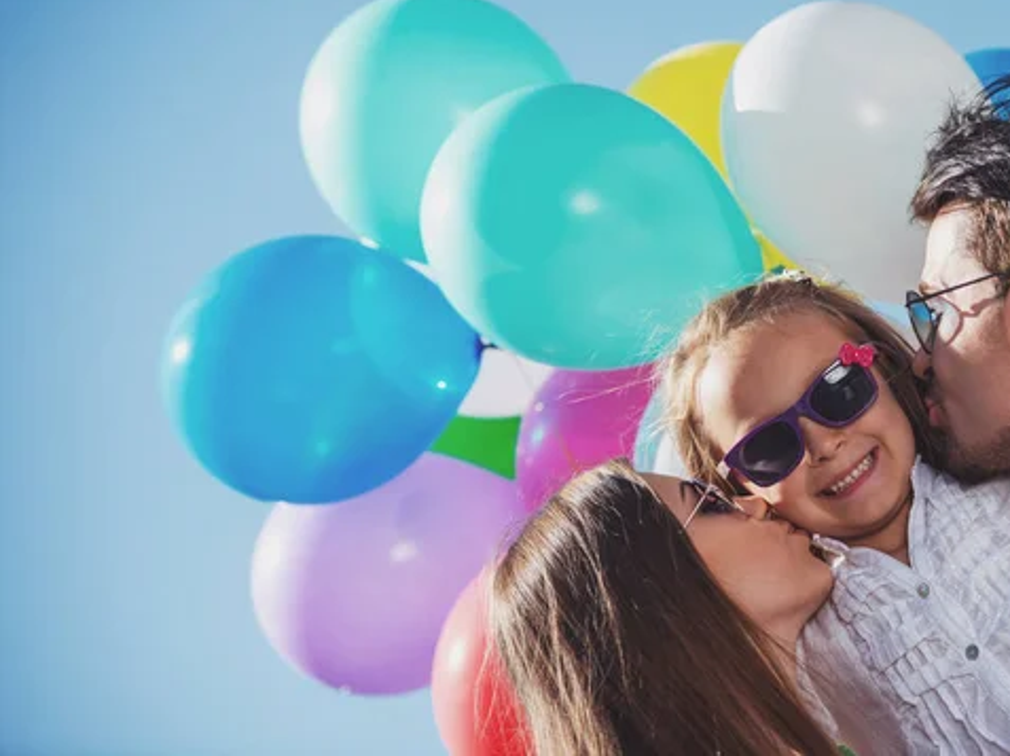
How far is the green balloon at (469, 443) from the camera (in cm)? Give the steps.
Opposite edges: (429, 450), (516, 450)
True span ≈ 28.7 cm
Apparent span = 516 - 429 = 87 px
Focal length ≈ 1130 px
Distance from the camera = focal length · true span / apparent span = 1130 · 28.7 / 87 = 372.8 cm
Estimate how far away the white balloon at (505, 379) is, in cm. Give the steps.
Opposite edges: (506, 350), (476, 417)
True span ≈ 23.4 cm
Apparent span = √((506 - 476)² + (417 - 350)²) = 73 px
Distance from the camera = focal length · true span / apparent span = 1130 · 23.4 / 73 = 362.2 cm
